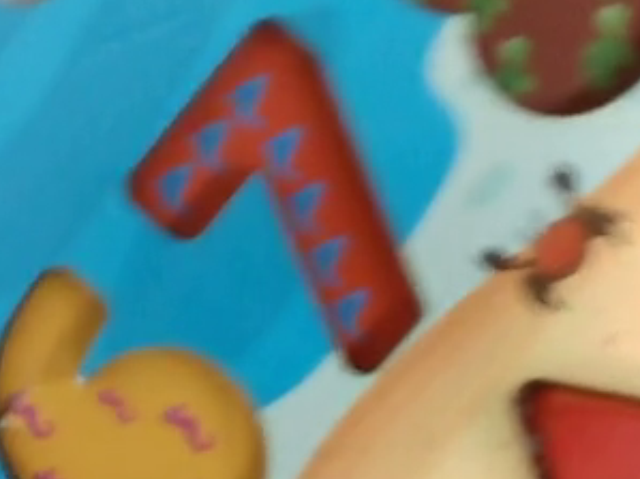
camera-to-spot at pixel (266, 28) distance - 0.153 m
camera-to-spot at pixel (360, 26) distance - 0.153 m
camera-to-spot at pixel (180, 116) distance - 0.154 m
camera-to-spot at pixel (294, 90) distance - 0.153 m
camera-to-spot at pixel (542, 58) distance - 0.152 m
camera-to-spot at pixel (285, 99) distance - 0.153 m
